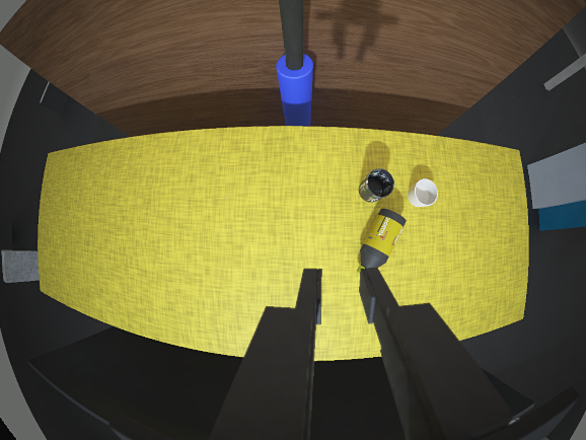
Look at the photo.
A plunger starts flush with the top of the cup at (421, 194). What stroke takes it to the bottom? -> 3.4 cm.
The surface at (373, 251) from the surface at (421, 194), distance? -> 18.0 cm.
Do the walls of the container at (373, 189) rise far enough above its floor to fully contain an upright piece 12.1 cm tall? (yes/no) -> No.
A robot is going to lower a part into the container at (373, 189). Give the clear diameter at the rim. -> 5.0 cm.
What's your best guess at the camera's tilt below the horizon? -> 85 deg.
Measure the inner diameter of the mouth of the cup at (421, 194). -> 5.2 cm.
